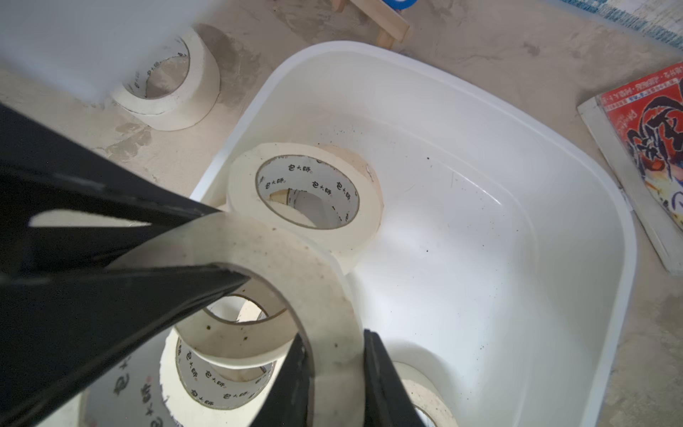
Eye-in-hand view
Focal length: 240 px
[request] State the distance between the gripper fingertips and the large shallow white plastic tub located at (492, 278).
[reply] 9.8 in
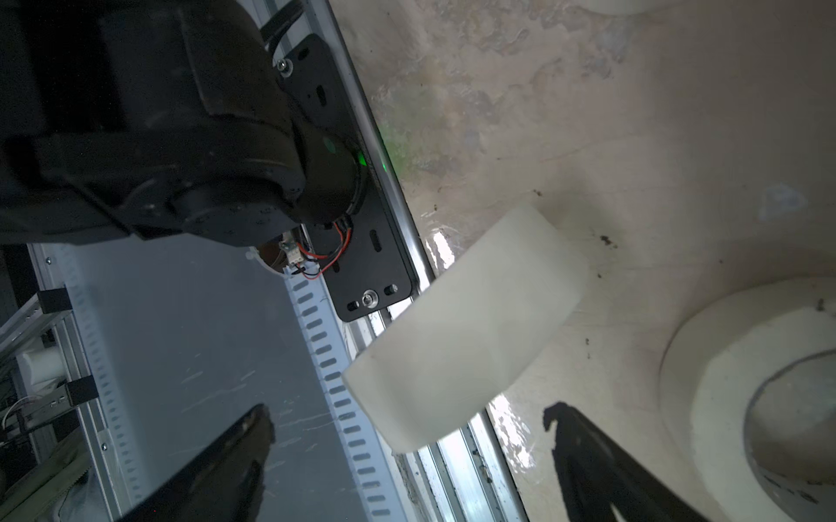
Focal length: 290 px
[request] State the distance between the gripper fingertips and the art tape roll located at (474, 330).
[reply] 1.4 in
